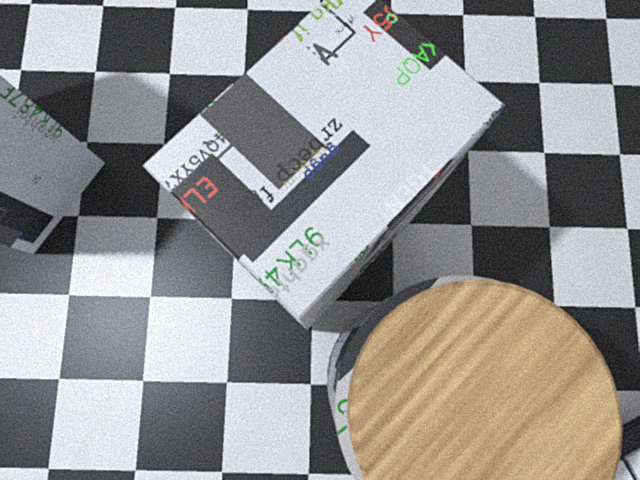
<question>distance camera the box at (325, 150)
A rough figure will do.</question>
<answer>approximately 152 millimeters</answer>
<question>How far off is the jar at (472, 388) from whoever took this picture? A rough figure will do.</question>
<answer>approximately 149 millimeters</answer>
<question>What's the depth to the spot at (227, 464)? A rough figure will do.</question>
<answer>approximately 281 millimeters</answer>
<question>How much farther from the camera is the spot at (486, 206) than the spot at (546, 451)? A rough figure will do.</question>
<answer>approximately 166 millimeters</answer>
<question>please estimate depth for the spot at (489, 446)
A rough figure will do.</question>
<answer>approximately 146 millimeters</answer>
